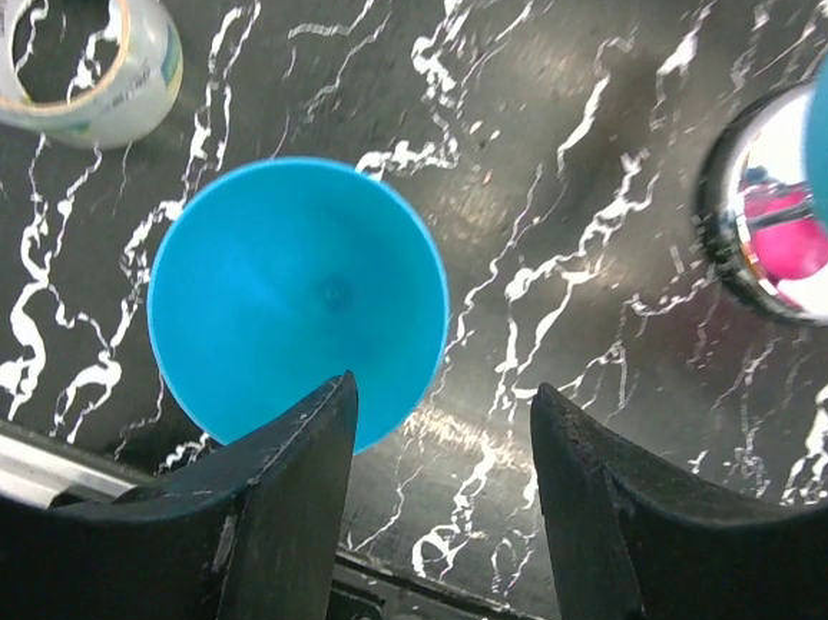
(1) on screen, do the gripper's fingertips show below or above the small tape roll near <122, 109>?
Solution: Below.
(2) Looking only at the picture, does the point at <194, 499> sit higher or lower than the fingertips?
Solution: Lower.
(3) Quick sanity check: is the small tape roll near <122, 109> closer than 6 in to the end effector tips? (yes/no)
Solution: No.
